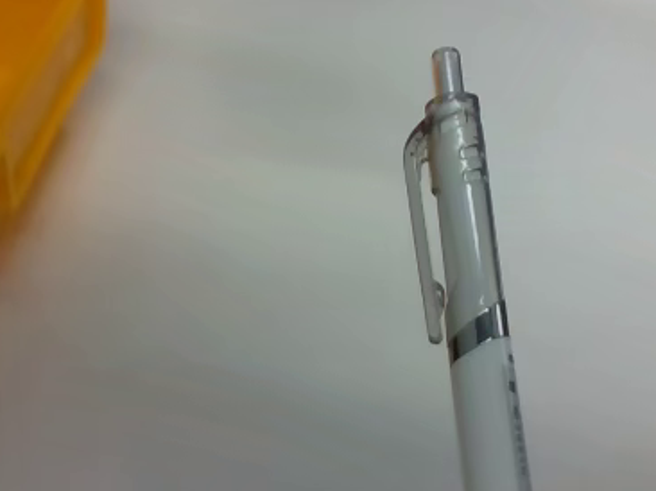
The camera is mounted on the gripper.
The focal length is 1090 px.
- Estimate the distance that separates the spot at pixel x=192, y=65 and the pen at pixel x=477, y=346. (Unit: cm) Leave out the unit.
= 29.3
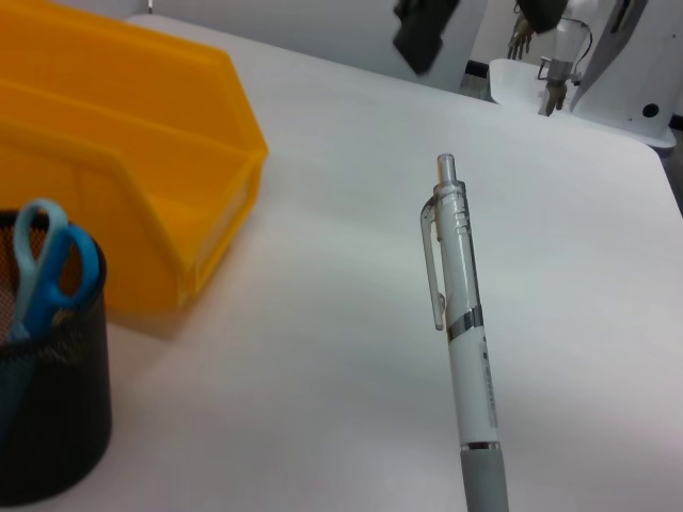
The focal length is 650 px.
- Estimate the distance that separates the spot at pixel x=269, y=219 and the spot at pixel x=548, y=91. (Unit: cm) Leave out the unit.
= 152.2
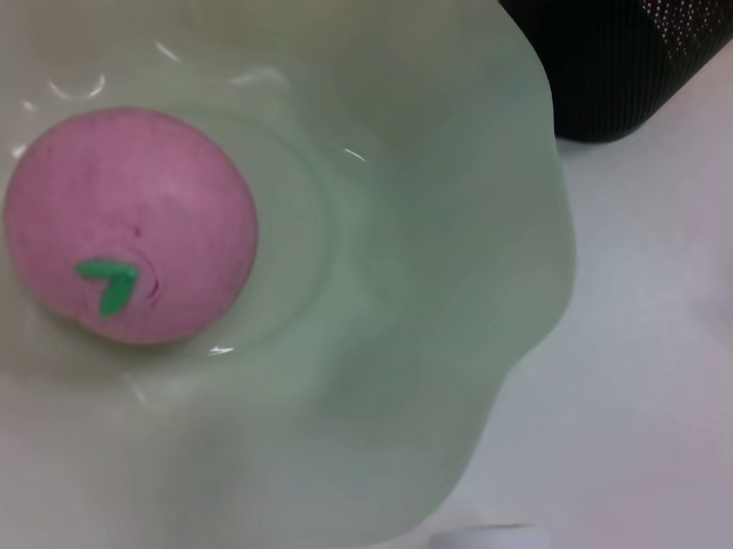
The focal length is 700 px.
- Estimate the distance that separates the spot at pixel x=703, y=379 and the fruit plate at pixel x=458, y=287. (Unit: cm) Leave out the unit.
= 10.7
